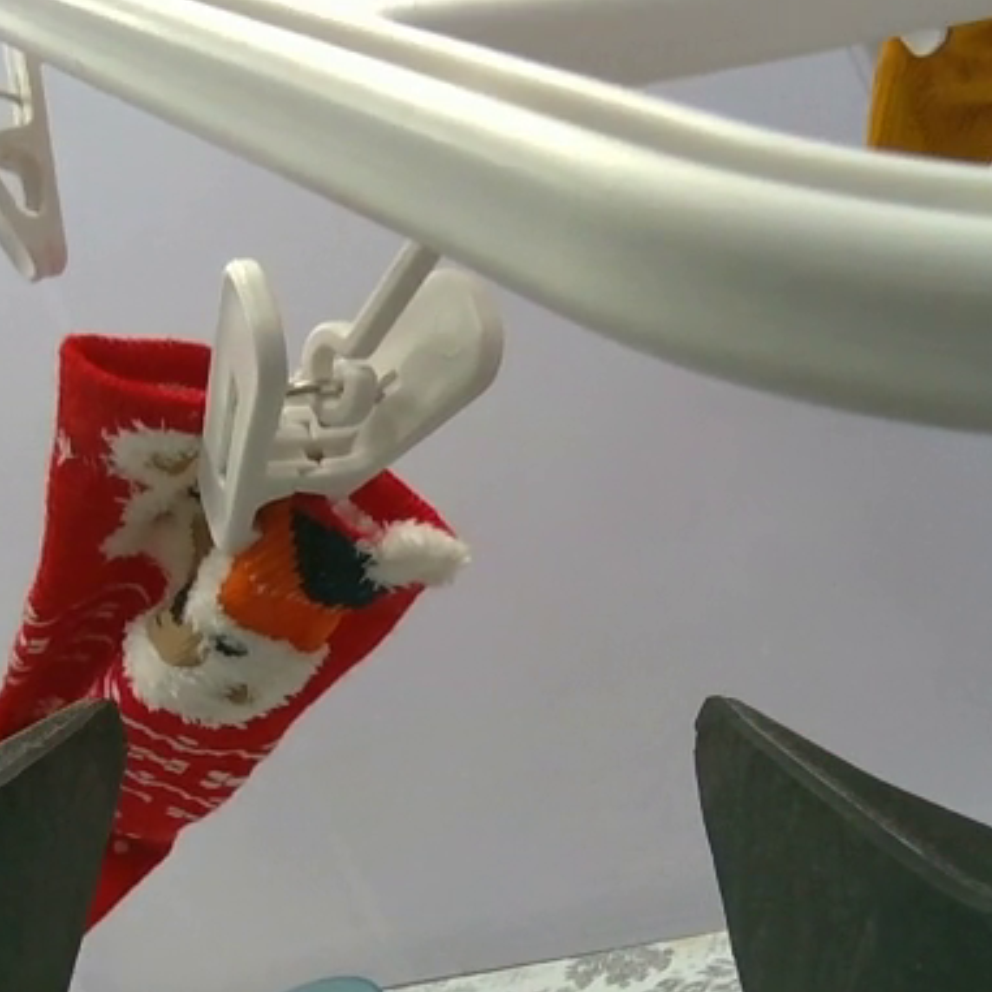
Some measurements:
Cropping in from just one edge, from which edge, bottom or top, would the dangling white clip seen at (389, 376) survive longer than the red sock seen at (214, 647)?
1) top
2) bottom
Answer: 2
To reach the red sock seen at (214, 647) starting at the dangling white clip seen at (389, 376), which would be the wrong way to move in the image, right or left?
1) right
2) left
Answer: 1
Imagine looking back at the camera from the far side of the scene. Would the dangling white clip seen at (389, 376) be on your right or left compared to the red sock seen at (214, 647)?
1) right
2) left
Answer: 2
